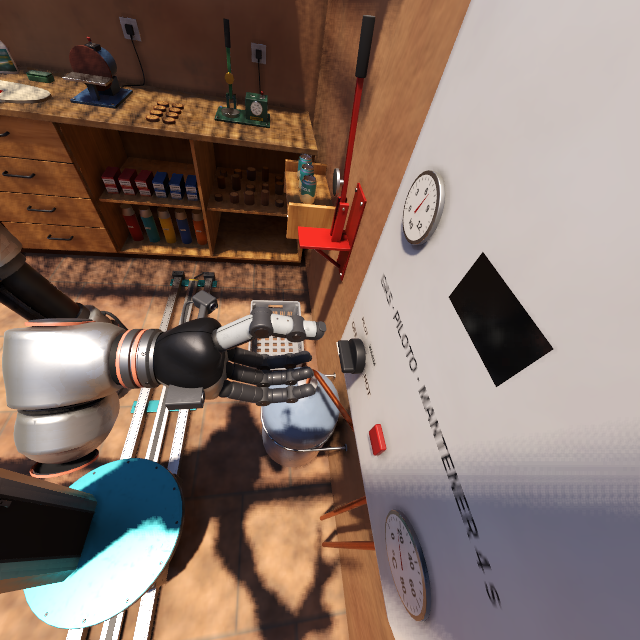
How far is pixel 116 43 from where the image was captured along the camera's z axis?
1.551 metres

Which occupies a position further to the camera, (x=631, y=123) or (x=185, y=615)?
(x=185, y=615)

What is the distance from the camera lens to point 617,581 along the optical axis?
0.292ft

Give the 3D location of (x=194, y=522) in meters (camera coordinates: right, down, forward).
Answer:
(-0.514, 0.830, 1.142)

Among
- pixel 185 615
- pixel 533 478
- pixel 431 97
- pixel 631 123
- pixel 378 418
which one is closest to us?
pixel 631 123

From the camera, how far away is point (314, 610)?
1040mm

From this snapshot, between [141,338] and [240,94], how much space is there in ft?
7.016

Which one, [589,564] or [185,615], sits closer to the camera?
[589,564]

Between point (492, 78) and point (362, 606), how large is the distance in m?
1.266

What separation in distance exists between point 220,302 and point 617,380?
1.941 meters

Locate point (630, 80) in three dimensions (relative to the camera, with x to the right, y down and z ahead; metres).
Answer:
(0.097, -0.075, 0.087)

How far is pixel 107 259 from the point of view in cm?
194.5

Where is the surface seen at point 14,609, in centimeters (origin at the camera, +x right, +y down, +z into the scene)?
(-101.9, 96.6, 92.9)

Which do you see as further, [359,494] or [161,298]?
[161,298]

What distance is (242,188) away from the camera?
1.960 m

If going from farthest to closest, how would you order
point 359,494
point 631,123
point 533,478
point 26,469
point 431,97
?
point 26,469
point 359,494
point 431,97
point 533,478
point 631,123

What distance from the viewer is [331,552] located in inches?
45.35

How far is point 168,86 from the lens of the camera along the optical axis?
171.7 cm

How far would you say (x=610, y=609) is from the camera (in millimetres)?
91

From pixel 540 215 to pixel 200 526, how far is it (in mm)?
1471

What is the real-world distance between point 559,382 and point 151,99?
7.218 ft

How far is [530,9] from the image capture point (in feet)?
0.398

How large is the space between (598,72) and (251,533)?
147.8 cm
